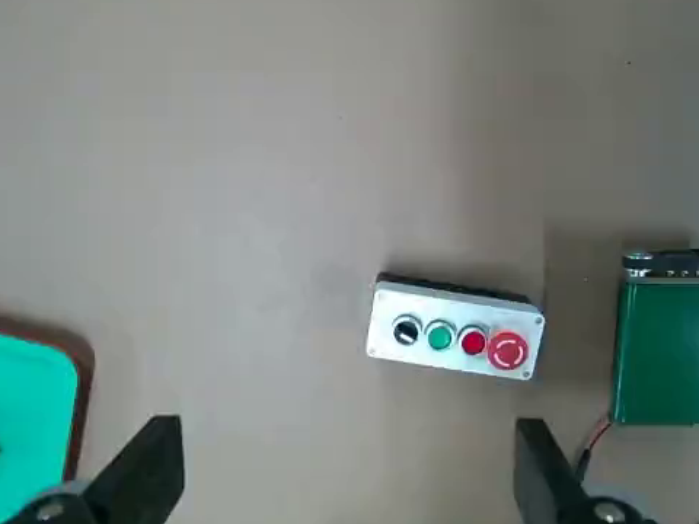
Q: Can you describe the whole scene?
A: A mostly bare greyish-beige surface is seen from above, with two dark gripper fingers reaching in from the bottom edge. A control box with a row of buttons lies right of centre, and a green box-like object with a wire near it is cut off at the right edge. At the lower left is part of a turquoise item with a rounded brown rim.
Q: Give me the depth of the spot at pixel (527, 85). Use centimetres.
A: 56.3 centimeters.
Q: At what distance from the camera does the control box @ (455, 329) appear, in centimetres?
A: Somewhere near 55.2 centimeters.
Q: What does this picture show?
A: A robot gripper's view of a plain greyish-beige surface with a push-button control box, part of a green box-like object and part of a turquoise item with a brown rim.
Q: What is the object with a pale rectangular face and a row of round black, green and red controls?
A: It is a push-button control box.
